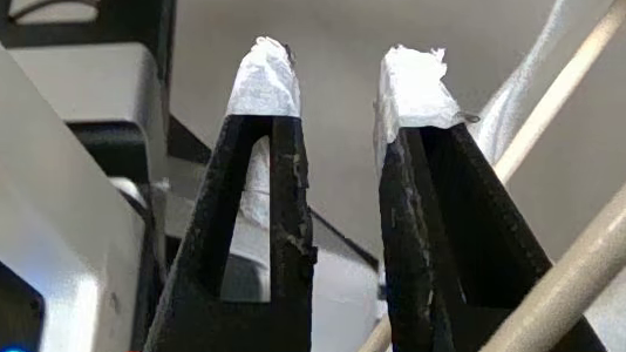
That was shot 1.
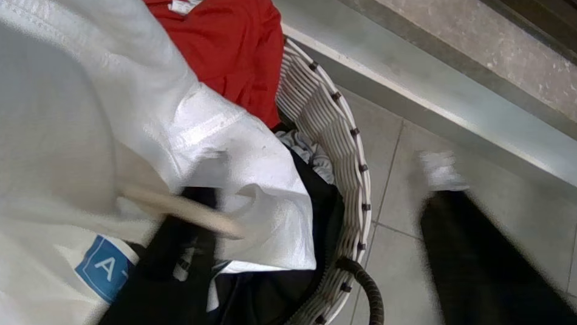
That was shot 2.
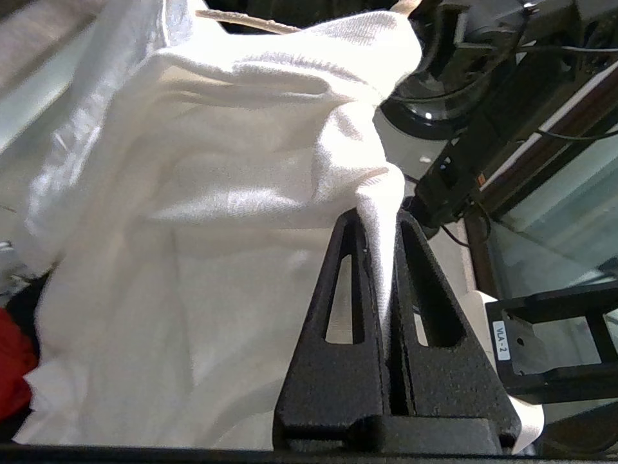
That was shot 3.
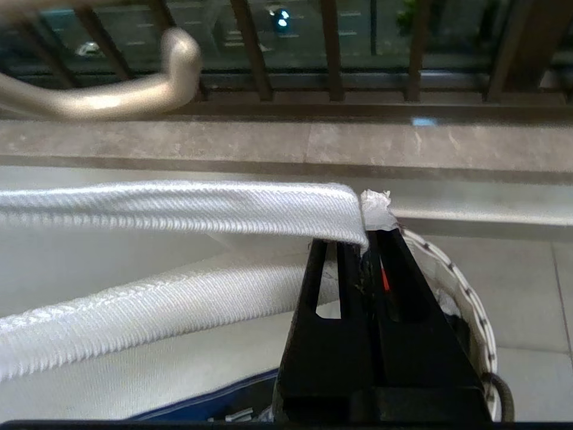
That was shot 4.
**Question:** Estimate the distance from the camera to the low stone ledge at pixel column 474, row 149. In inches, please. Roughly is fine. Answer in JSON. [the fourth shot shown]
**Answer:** {"answer_in": 25}

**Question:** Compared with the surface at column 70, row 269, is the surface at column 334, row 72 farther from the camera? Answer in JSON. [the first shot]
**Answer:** {"answer": true}

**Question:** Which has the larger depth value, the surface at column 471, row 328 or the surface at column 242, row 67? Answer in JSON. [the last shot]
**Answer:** {"answer": "surface at column 242, row 67"}

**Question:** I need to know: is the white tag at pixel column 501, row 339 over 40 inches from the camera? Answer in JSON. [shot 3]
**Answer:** {"answer": false}

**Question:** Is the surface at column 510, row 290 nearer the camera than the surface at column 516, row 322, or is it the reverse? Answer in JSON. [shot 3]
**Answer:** {"answer": "surface at column 516, row 322"}

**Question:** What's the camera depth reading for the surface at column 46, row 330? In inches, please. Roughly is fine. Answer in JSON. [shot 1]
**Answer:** {"answer_in": 14}

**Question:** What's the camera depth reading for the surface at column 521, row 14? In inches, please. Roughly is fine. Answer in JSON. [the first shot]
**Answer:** {"answer_in": 38}

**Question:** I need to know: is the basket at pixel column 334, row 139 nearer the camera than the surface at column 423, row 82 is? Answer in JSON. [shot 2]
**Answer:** {"answer": true}

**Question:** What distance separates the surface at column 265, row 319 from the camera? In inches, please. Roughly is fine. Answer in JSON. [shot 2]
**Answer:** {"answer_in": 14}

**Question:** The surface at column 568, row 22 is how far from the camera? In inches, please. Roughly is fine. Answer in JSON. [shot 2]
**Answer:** {"answer_in": 22}

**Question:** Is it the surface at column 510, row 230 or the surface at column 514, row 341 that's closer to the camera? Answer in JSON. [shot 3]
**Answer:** {"answer": "surface at column 514, row 341"}

